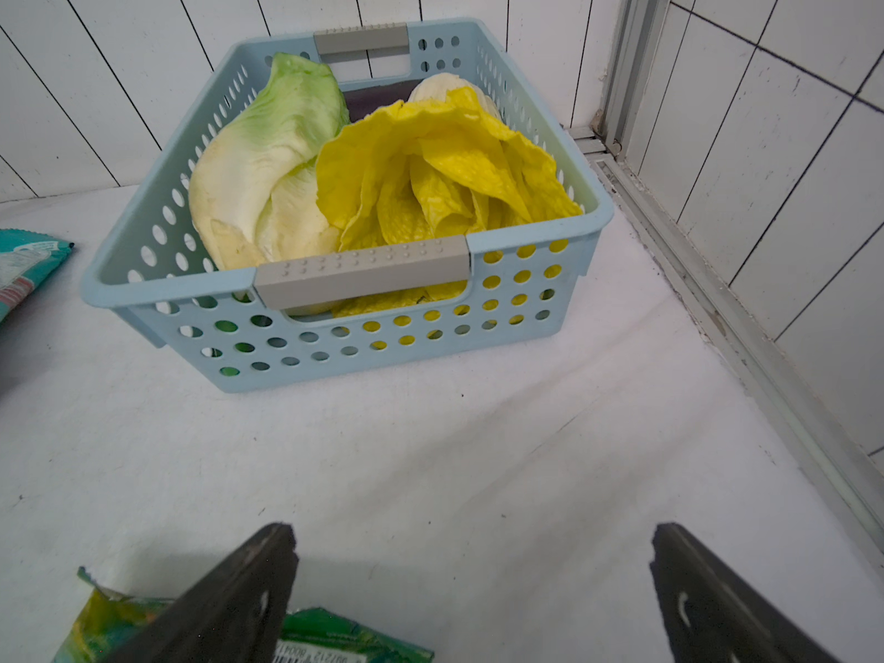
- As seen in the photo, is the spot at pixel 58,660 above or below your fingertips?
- below
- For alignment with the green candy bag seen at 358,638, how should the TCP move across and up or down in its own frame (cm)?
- left by 4.2 centimeters / down by 6.5 centimeters
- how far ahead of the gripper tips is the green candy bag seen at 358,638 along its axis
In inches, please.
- 0.4 inches
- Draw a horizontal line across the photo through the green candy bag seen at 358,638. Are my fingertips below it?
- no
